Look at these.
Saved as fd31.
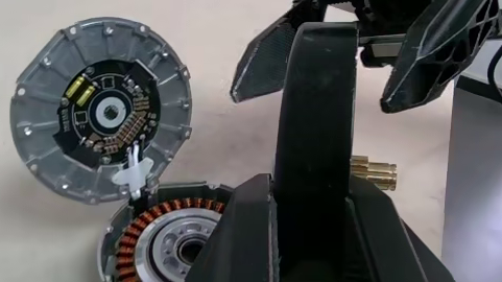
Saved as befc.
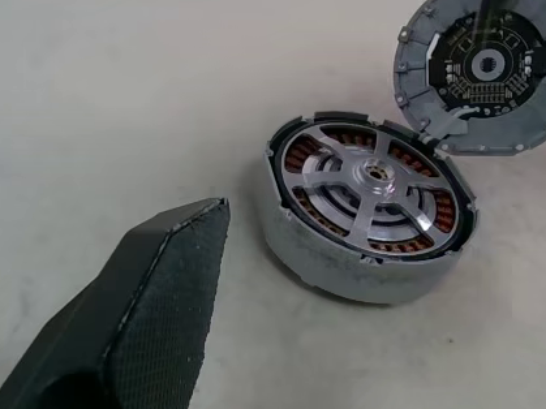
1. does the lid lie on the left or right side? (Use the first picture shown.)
left
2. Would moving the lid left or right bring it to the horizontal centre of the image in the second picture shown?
left
